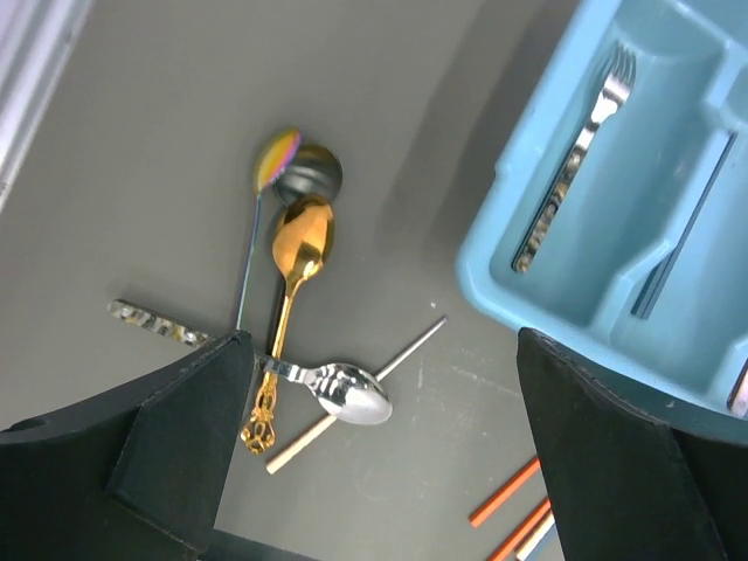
Is the gap between the fingertips and the gold spoon at pixel 302,244 smaller than 41 centimetres?
yes
The rainbow-tinted spoon at pixel 282,146, left or right of the fingertips, and how much?
left: 7 centimetres
Tell me how far into the scene the rainbow-tinted spoon at pixel 282,146 sits, measured from the camera.
roughly 32 centimetres
